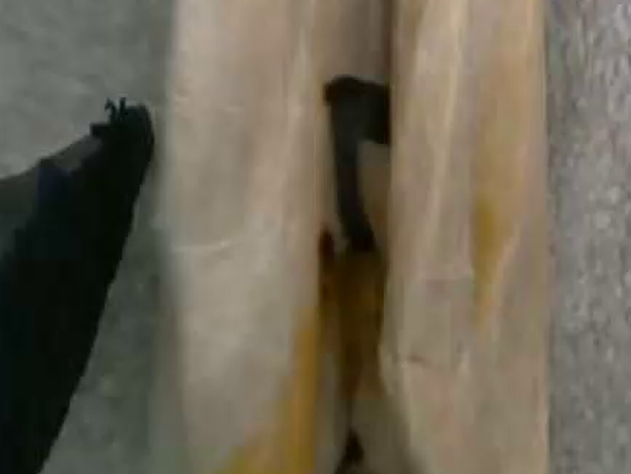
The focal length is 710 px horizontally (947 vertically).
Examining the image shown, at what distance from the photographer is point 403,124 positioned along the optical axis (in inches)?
3.95

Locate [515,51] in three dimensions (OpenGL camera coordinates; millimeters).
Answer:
(32, 22, -108)

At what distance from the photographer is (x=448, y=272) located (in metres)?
0.103

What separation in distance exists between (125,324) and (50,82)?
36mm

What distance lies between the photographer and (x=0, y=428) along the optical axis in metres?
0.088

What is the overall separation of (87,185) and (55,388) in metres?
0.023

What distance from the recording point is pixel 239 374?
0.095m

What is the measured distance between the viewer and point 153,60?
135 millimetres

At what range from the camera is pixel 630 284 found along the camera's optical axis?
149 mm

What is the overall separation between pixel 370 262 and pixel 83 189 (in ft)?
0.142

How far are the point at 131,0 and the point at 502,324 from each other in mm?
81

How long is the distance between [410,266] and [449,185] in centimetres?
1.1

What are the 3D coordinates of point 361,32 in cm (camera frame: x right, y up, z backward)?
(0.7, 2.4, -10.7)

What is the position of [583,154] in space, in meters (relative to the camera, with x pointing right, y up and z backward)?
(0.058, 0.013, -0.147)

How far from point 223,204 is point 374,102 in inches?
1.16

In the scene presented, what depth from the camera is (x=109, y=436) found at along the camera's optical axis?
0.135m

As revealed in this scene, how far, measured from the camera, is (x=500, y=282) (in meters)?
0.110

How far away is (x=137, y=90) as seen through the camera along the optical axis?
0.442 feet
